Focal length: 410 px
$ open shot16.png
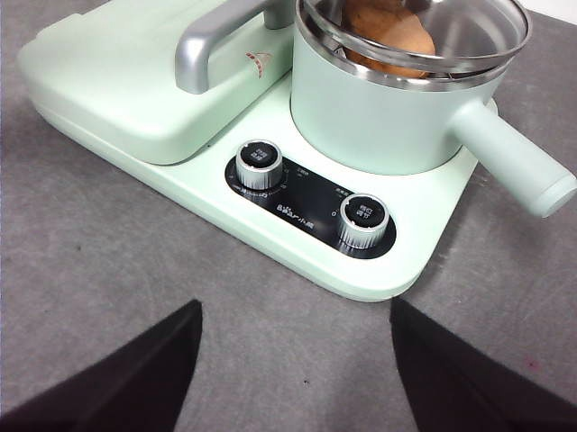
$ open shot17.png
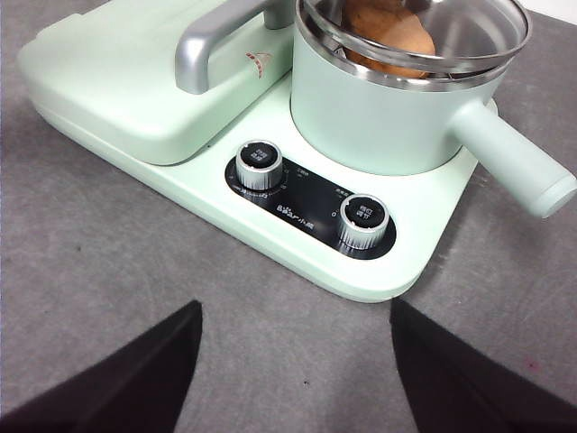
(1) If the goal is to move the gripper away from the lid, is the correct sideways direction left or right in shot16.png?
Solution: Left.
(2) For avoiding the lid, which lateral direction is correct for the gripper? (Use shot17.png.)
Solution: Left.
